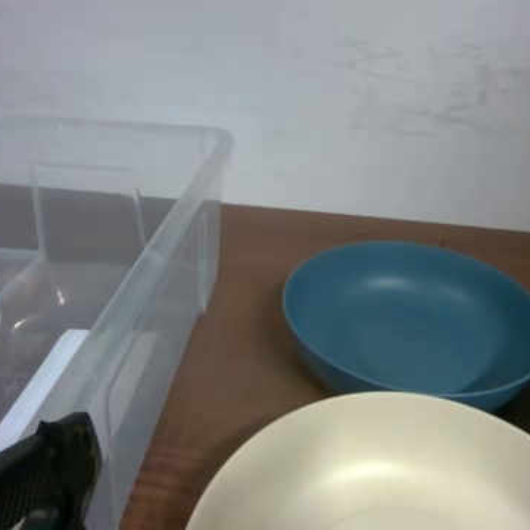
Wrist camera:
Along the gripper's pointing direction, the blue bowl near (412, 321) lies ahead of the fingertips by twenty-nine centimetres.
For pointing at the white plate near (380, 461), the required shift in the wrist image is down.
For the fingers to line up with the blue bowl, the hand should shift seven centimetres right.
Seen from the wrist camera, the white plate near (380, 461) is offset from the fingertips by three centimetres right.
